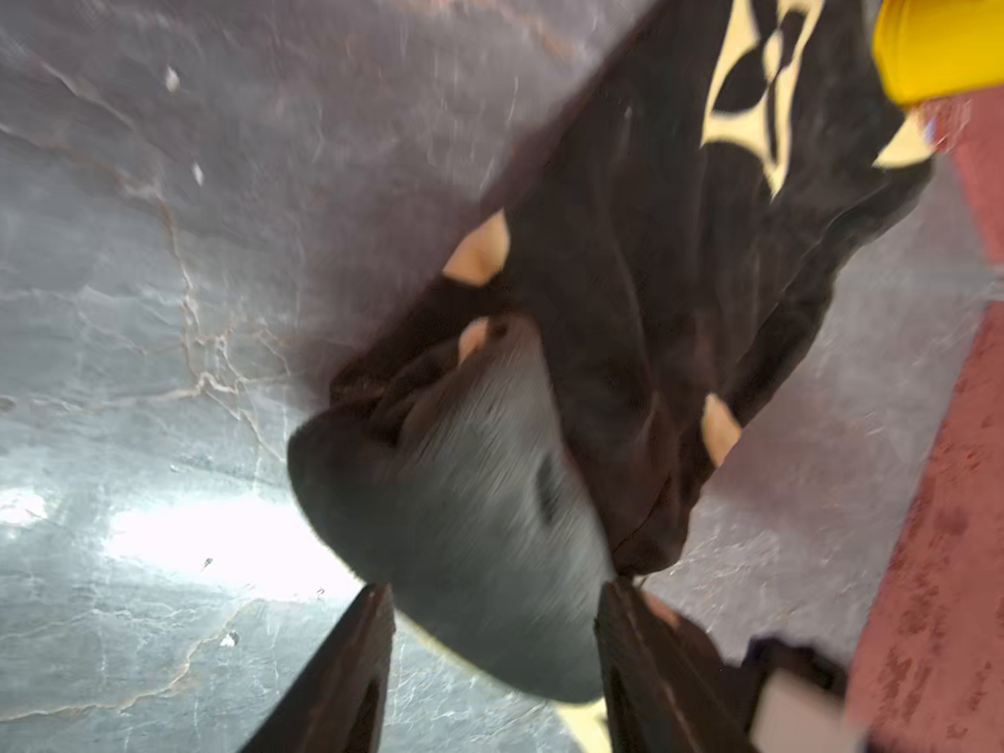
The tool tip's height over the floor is 133 mm.
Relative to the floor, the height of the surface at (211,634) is 0 mm.
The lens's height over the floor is 204 mm.
